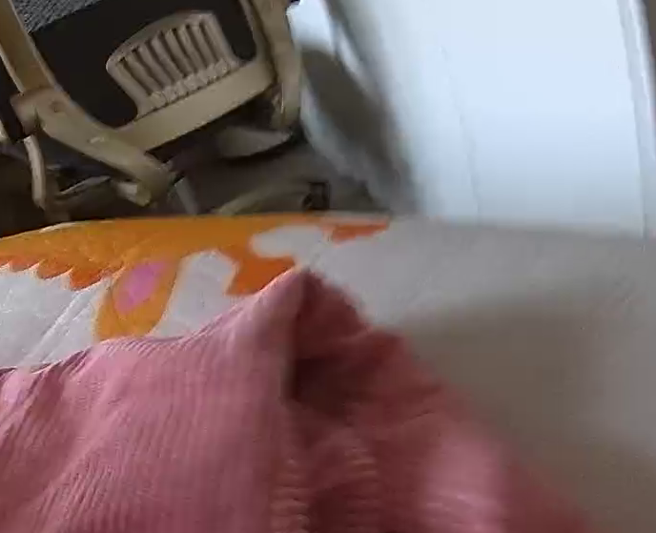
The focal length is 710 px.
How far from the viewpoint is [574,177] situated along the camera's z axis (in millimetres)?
687

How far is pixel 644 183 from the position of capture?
0.57 m

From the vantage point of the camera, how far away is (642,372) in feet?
0.61

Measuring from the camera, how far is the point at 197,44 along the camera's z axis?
106.3 cm

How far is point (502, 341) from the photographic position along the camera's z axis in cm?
21.4

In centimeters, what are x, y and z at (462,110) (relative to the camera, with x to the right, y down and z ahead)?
(17.4, -20.2, 88.9)

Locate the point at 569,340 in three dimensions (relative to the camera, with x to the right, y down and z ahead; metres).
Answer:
(0.073, 0.019, 0.206)

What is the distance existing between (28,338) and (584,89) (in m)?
0.50

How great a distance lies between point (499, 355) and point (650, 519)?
72 mm

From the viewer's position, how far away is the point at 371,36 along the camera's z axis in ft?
3.56

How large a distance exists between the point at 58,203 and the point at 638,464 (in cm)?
105.6

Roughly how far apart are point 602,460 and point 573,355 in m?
0.04

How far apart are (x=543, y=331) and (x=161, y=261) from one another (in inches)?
7.09

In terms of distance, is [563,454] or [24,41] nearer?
[563,454]

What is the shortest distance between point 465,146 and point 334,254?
698 millimetres

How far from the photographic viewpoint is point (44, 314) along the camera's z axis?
0.34 metres

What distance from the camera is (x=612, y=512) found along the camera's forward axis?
154 millimetres

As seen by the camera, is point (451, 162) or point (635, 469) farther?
point (451, 162)

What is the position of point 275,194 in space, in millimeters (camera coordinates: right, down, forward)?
(-111, -158, 1545)

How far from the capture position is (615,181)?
613 millimetres
